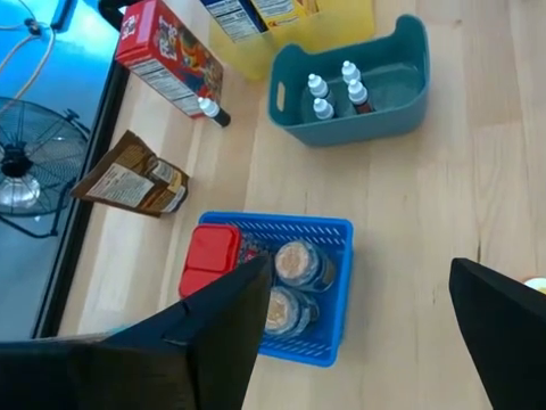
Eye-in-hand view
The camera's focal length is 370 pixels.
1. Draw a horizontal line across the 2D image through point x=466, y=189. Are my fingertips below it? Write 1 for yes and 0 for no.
1
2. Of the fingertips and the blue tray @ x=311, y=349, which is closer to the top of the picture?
The fingertips
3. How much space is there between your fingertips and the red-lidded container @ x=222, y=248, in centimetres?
21.0 cm
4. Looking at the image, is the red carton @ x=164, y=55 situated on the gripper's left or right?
Left
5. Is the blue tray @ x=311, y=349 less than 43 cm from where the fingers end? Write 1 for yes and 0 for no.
1
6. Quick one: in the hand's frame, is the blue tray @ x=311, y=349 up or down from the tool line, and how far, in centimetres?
15.5 cm down
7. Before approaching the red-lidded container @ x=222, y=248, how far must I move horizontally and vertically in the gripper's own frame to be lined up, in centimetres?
9.4 cm left; 7.7 cm down
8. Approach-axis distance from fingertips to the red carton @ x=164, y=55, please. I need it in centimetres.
32.0 cm
